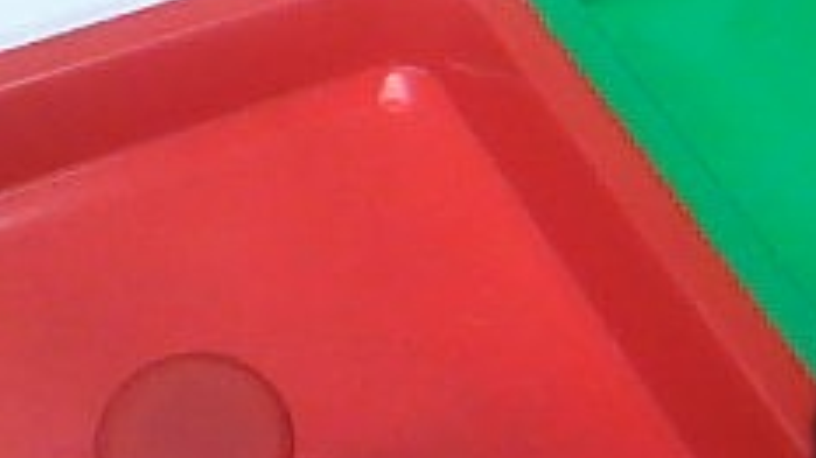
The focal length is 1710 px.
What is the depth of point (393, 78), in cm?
49.1
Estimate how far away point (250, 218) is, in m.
0.455
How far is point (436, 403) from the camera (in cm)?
42.3
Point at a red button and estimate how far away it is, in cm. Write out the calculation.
Position in the image: (197, 431)
Endpoints: (96, 447), (292, 447)
Size in pixels = 292 − 96 = 196 px
Actual size ≈ 3.7 cm
Distance = focal length × actual size / size in pixels = 1710 × 3.7 / 196 = 32.3 cm
